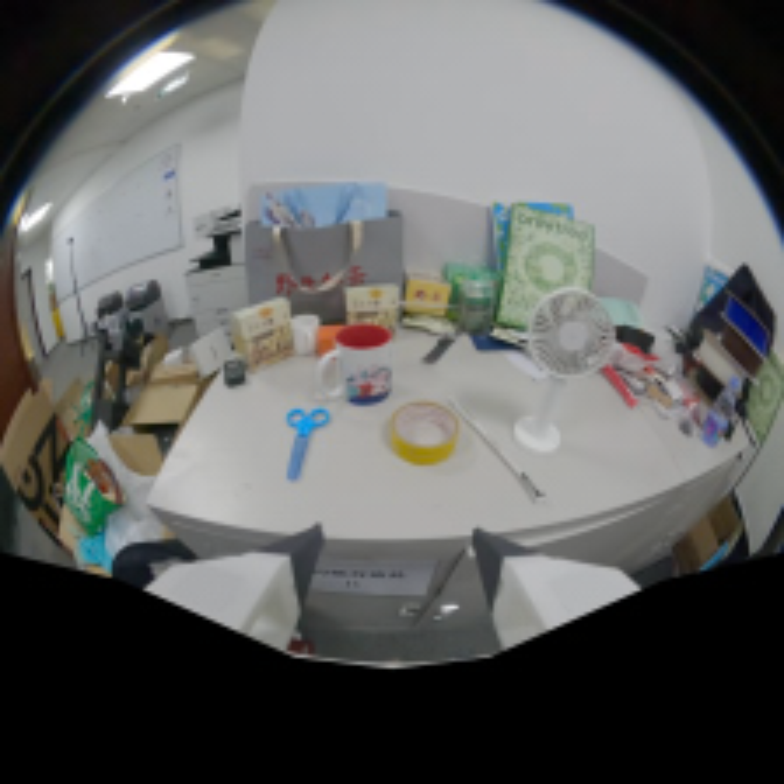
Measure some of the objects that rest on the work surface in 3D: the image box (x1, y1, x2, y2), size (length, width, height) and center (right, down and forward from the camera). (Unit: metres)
yellow tape roll: [392, 402, 458, 466]; [0.092, 0.083, 0.032]; [0.043, 0.050, 0.383] m

